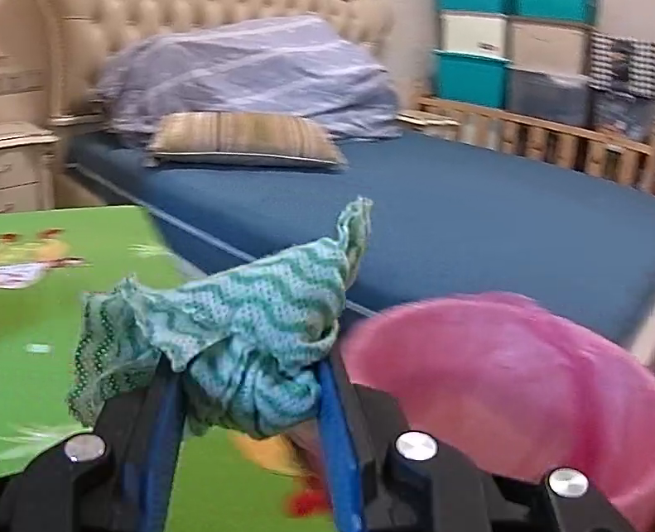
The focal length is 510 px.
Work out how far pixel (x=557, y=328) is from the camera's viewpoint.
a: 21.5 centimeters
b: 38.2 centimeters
b
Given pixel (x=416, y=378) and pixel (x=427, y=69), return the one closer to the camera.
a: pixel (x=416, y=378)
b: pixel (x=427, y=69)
a
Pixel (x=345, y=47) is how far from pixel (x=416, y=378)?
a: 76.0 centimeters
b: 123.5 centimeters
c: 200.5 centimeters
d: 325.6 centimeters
c
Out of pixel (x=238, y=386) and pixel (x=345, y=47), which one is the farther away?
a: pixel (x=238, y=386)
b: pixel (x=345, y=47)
b
